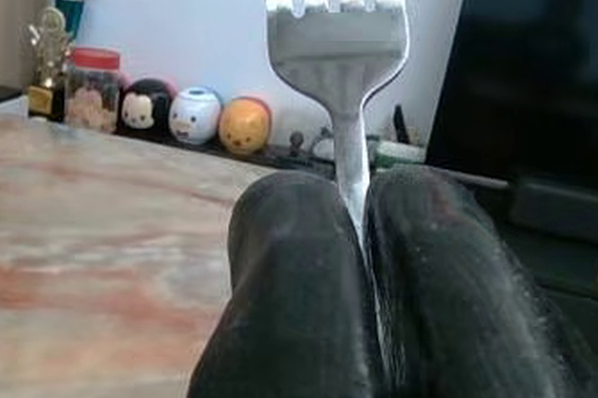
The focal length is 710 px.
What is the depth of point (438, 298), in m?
0.067
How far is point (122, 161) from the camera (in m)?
0.755
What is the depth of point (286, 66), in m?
0.118
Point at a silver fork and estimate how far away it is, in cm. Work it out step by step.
Location: (338, 56)
Edges: (269, 23), (406, 17)
Span in the image = sqrt((406 - 269)**2 + (23 - 17)**2) = 137 px
True span ~ 2.3 cm
Distance from the camera = focal length * true span / span in the image = 710 * 2.3 / 137 = 11.9 cm
